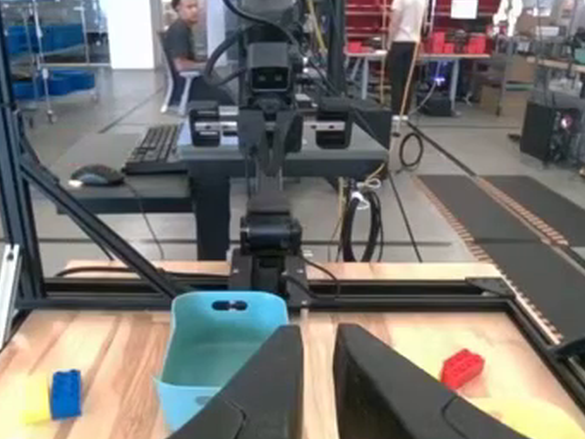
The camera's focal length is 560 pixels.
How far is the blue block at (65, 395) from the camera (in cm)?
63.5
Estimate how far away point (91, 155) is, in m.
1.371
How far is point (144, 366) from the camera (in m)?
0.726
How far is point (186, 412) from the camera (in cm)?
56.9
